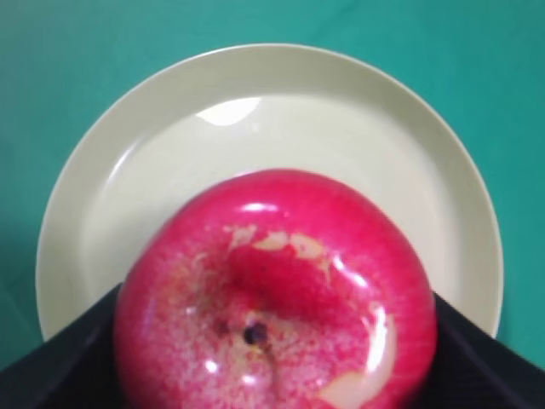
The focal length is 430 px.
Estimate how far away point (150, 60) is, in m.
0.226
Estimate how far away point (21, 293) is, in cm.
19.2
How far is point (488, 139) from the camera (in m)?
0.200
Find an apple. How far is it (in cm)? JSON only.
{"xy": [278, 294], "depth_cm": 8.3}
